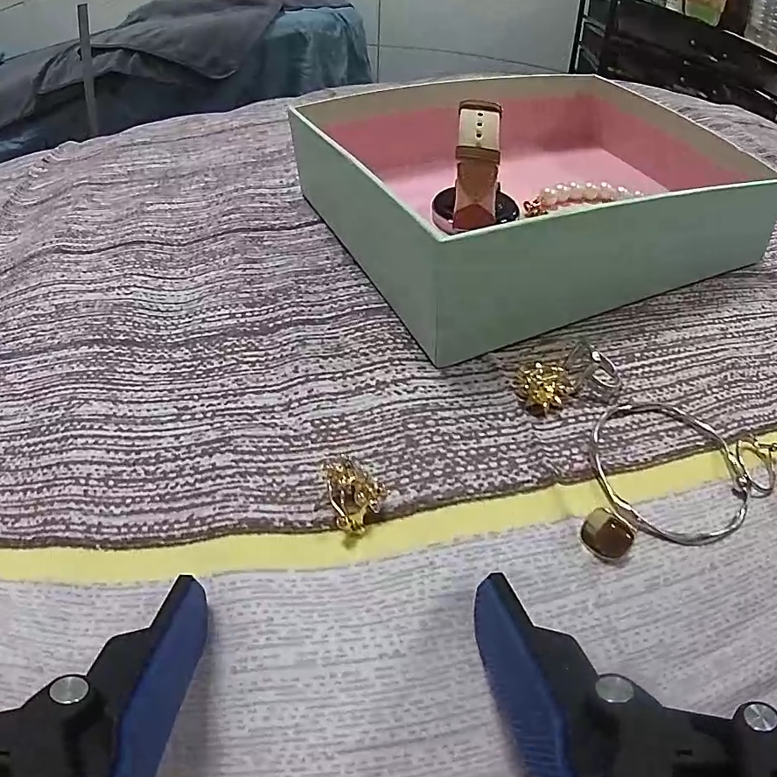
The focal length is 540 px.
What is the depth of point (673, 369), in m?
0.16
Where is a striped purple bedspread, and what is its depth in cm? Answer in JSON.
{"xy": [78, 334], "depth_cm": 18.9}
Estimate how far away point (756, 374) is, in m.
0.16
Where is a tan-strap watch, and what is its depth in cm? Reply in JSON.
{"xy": [476, 159], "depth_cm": 18.1}
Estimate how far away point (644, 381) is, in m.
0.16
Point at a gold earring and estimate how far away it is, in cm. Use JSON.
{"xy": [353, 492], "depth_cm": 14.3}
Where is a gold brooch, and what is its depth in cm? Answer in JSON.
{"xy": [543, 387], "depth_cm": 15.8}
